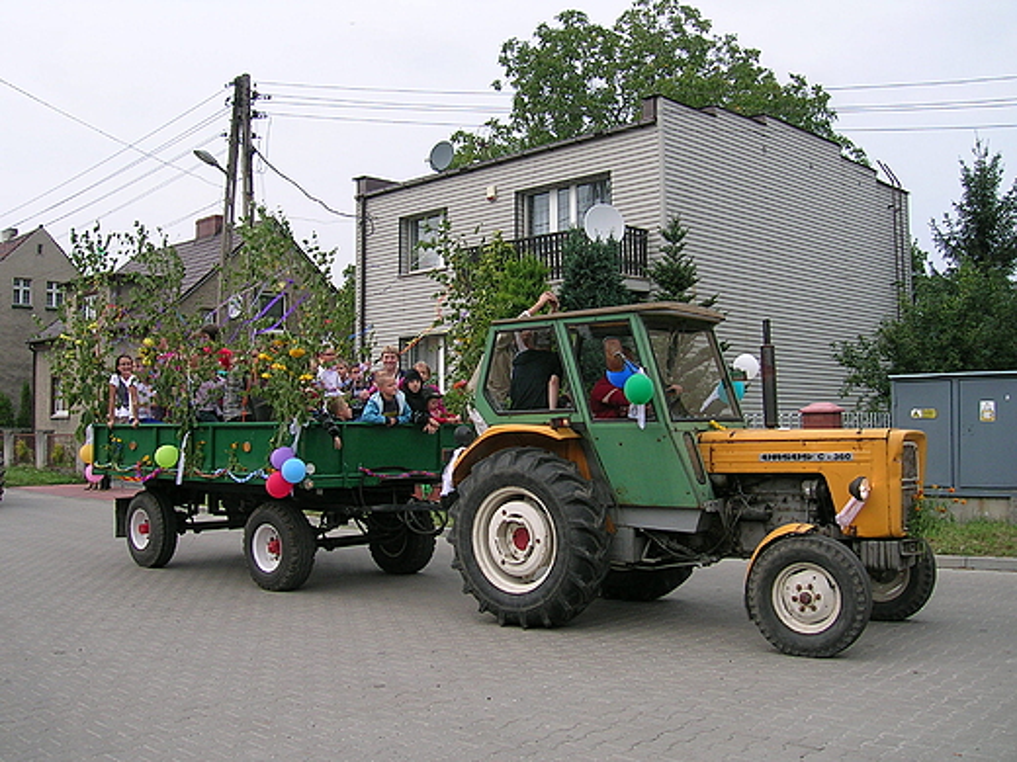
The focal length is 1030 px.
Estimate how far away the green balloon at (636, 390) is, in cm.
723.0
